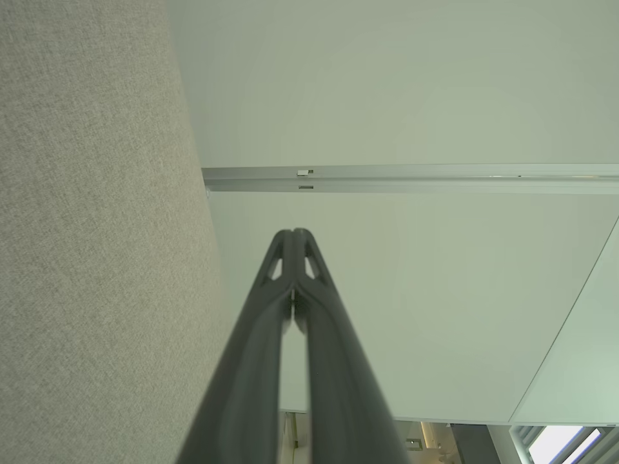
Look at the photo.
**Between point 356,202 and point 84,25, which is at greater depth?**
Point 356,202

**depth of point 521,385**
107.8 centimetres

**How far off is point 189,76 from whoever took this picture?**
56.8 centimetres

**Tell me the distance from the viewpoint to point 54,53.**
15.3 centimetres

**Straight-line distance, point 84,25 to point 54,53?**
3.6 centimetres

